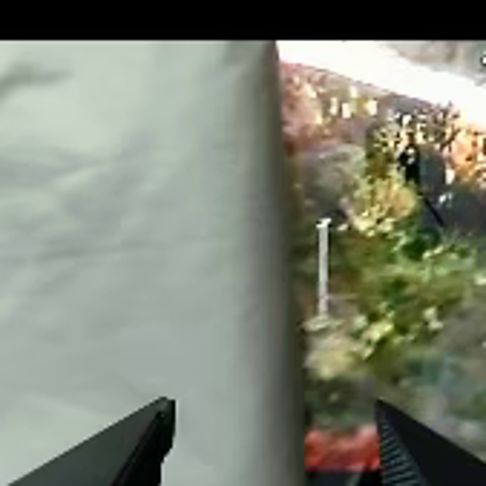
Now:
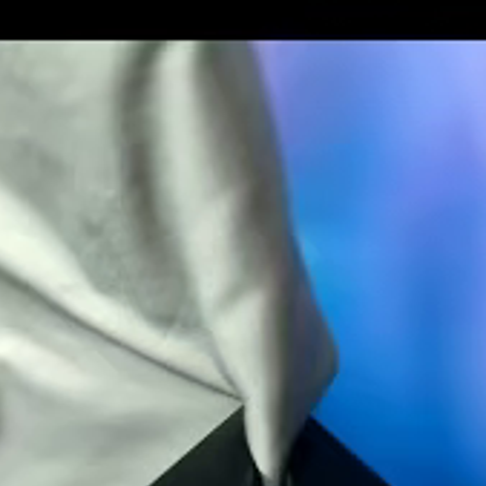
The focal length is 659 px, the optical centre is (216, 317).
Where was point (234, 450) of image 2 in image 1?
on the gripper
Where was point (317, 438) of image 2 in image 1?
on the gripper
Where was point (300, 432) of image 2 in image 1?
on the gripper
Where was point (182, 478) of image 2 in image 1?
on the gripper
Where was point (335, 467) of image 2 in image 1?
on the gripper
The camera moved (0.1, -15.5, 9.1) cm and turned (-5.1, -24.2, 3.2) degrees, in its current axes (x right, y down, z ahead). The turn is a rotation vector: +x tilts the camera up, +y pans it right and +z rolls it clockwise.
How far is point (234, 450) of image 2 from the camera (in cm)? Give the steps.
Same point in image 1: it moves with the camera, so can't triangulate
Depth by eye ≈ 13.1 cm
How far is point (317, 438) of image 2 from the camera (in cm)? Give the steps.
Same point in image 1: it moves with the camera, so can't triangulate
Depth by eye ≈ 13.8 cm
